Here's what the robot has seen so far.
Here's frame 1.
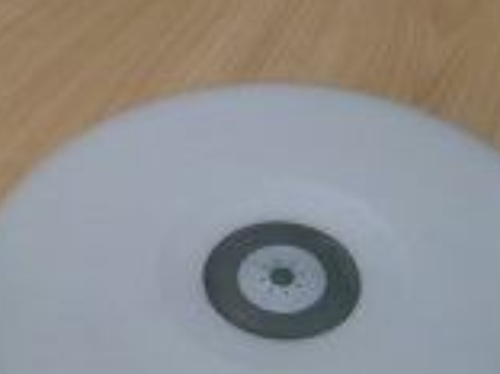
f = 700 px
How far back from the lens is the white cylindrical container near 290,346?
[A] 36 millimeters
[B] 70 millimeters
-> B
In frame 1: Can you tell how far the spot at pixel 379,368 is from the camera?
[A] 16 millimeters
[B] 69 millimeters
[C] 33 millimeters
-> B
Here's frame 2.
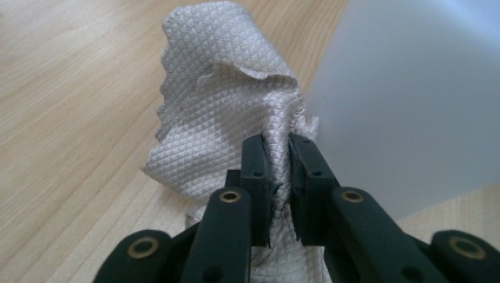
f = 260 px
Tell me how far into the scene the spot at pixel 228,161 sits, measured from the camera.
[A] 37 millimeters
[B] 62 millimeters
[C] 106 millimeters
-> C
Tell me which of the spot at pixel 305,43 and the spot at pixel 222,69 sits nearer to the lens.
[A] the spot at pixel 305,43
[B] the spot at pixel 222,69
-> B
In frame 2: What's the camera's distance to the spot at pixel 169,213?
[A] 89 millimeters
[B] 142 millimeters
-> B
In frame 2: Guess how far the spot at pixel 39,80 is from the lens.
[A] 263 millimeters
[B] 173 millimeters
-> B
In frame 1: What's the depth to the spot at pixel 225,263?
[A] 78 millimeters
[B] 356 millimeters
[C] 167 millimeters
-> A
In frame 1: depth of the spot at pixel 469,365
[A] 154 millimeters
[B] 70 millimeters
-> B
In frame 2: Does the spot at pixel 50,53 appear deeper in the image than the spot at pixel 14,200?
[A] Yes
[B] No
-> A
